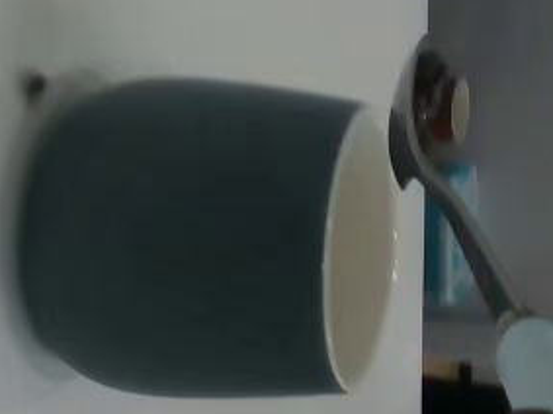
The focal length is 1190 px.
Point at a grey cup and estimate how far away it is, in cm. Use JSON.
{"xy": [182, 233], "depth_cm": 31.4}
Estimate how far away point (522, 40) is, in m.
1.750
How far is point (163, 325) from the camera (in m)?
0.321
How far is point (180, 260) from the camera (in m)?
0.315
